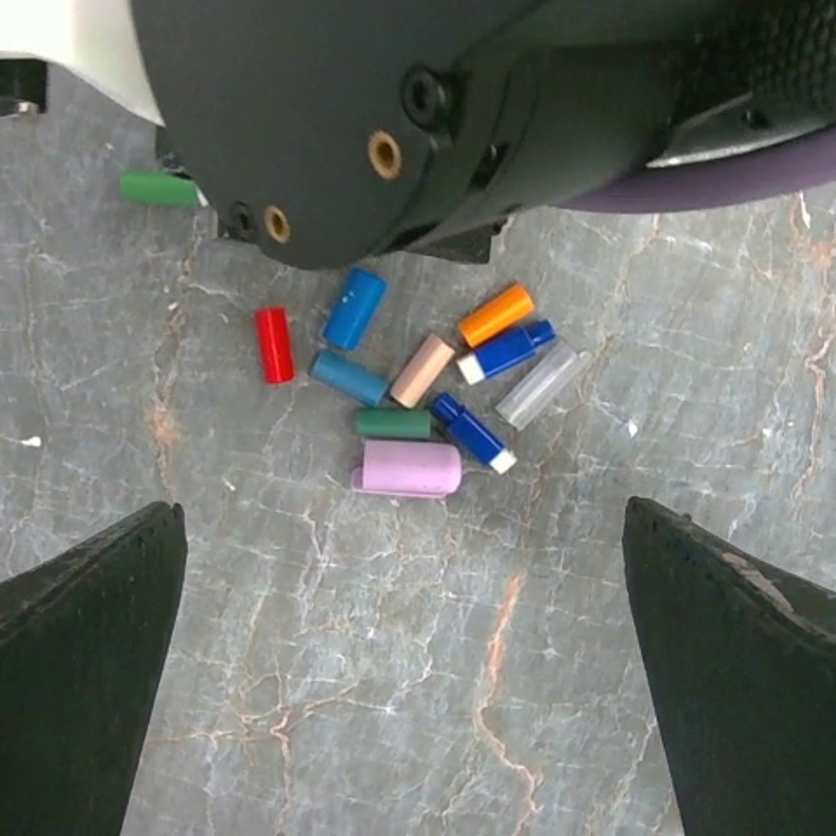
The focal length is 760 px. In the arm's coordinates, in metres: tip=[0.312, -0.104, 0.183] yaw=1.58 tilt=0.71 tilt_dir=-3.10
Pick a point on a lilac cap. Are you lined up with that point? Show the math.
Lilac cap: pixel (411, 469)
Where the gripper would land if lowered straight down: (416, 398)
Gap right in the picture ≈ -0.002 m
Gap up in the picture ≈ -0.027 m
Picture right, in the arm's axes = (cos(yaw), sin(yaw)) = (cos(1.58), sin(1.58)) = (-0.009, 1.000)
Picture up, in the arm's axes = (-sin(yaw), cos(yaw)) = (-1.000, -0.009)
Move = gap right · picture right + gap up · picture up = -0.002 · (-0.009, 1.000) + (-0.027) · (-1.000, -0.009) = (0.027, -0.002) m
Target = tip + move = (0.312, -0.104) + (0.027, -0.002) = (0.339, -0.106) m
Length of the move = √(0.027² + (-0.002)²) = 0.027 m
Lined up (within 0.02 m)? 0.027 ≥ 0.02, so no
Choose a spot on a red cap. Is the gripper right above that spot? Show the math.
Red cap: pixel (272, 330)
Where the gripper would land if lowered straight down: (416, 398)
Gap right in the picture ≈ -0.058 m
Gap up in the picture ≈ 0.029 m
Picture right, in the arm's axes = (cos(yaw), sin(yaw)) = (cos(1.58), sin(1.58)) = (-0.009, 1.000)
Picture up, in the arm's axes = (-sin(yaw), cos(yaw)) = (-1.000, -0.009)
Move = gap right · picture right + gap up · picture up = -0.058 · (-0.009, 1.000) + 0.029 · (-1.000, -0.009) = (-0.028, -0.058) m
Target = tip + move = (0.312, -0.104) + (-0.028, -0.058) = (0.284, -0.162) m
Length of the move = √((-0.028)² + (-0.058)²) = 0.064 m
Lined up (within 0.02 m)? 0.064 ≥ 0.02, so no
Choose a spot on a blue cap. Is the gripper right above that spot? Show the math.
Blue cap: pixel (364, 288)
Where the gripper would land if lowered straight down: (416, 398)
Gap right in the picture ≈ -0.021 m
Gap up in the picture ≈ 0.045 m
Picture right, in the arm's axes = (cos(yaw), sin(yaw)) = (cos(1.58), sin(1.58)) = (-0.009, 1.000)
Picture up, in the arm's axes = (-sin(yaw), cos(yaw)) = (-1.000, -0.009)
Move = gap right · picture right + gap up · picture up = -0.021 · (-0.009, 1.000) + 0.045 · (-1.000, -0.009) = (-0.045, -0.021) m
Target = tip + move = (0.312, -0.104) + (-0.045, -0.021) = (0.267, -0.125) m
Length of the move = √((-0.045)² + (-0.021)²) = 0.050 m
Lined up (within 0.02 m)? 0.050 ≥ 0.02, so no
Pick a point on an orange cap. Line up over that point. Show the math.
Orange cap: pixel (498, 314)
Where the gripper would land if lowered straight down: (416, 398)
Gap right in the picture ≈ 0.033 m
Gap up in the picture ≈ 0.034 m
Picture right, in the arm's axes = (cos(yaw), sin(yaw)) = (cos(1.58), sin(1.58)) = (-0.009, 1.000)
Picture up, in the arm's axes = (-sin(yaw), cos(yaw)) = (-1.000, -0.009)
Move = gap right · picture right + gap up · picture up = 0.033 · (-0.009, 1.000) + 0.034 · (-1.000, -0.009) = (-0.034, 0.033) m
Target = tip + move = (0.312, -0.104) + (-0.034, 0.033) = (0.278, -0.071) m
Length of the move = √((-0.034)² + 0.033²) = 0.047 m
Lined up to begin with (within 0.02 m)? 0.047 ≥ 0.02, so no
